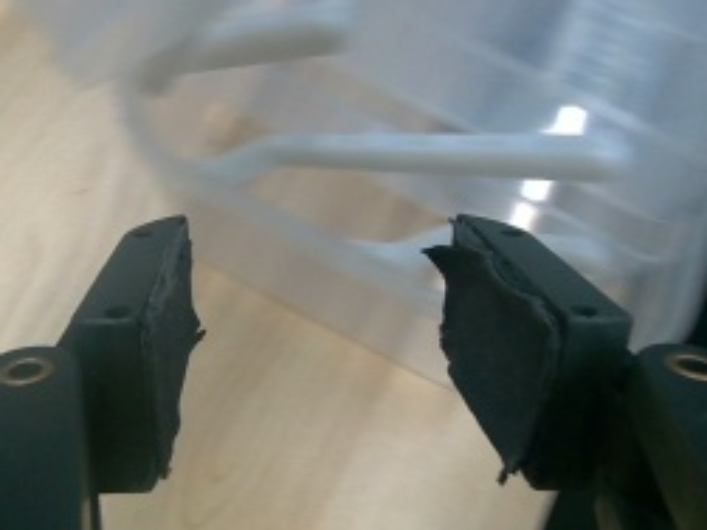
How far away from the viewer does the spot at (178, 345) sit? -> Depth: 0.094 m.
I'm wondering how far the spot at (178, 345) is from the spot at (325, 350). -> roughly 0.180 m
distance camera the spot at (139, 105) -> Estimated at 0.292 m.
